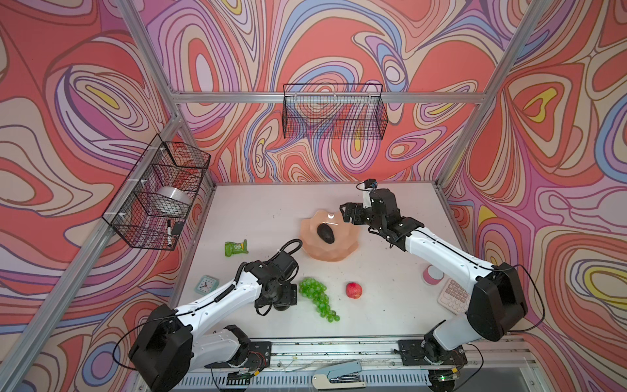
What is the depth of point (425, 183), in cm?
128.2
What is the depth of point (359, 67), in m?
0.872
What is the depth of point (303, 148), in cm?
112.7
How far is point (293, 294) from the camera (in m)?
0.755
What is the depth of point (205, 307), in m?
0.464
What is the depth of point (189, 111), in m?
0.970
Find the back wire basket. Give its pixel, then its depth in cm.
(348, 111), 100.0 cm
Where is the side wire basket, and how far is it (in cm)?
(153, 205), 72.6 cm
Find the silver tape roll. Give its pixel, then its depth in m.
(166, 200), 0.708 m
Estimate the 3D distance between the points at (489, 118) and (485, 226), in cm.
42.4
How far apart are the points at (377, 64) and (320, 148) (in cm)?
41.0
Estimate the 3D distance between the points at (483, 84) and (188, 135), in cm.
119.4
